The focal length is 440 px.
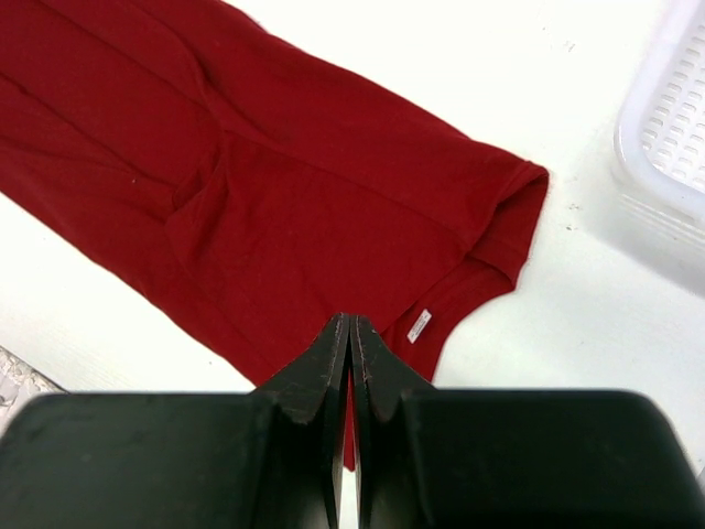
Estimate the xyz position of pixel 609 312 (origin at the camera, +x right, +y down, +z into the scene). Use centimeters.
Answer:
(20.1, 3.8, 33.1)

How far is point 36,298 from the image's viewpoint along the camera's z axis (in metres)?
0.389

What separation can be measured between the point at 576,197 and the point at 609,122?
0.208ft

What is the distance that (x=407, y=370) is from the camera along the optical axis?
0.093 m

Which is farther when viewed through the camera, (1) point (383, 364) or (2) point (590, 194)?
(2) point (590, 194)

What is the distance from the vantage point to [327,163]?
13.72 inches

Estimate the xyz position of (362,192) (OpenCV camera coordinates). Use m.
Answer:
(0.011, -0.056, 0.345)

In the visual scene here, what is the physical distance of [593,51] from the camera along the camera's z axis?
1.101ft

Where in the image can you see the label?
(419,325)

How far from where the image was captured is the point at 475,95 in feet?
1.131

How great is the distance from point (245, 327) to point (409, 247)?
14.8cm

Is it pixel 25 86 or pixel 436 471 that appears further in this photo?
pixel 25 86

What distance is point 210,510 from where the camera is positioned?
3.3 cm

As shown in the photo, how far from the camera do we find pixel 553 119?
0.338 metres

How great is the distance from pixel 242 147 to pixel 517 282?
0.803 feet

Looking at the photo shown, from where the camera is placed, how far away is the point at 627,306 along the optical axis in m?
0.329

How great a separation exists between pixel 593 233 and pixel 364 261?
0.586 ft

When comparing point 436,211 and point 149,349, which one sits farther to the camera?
point 149,349
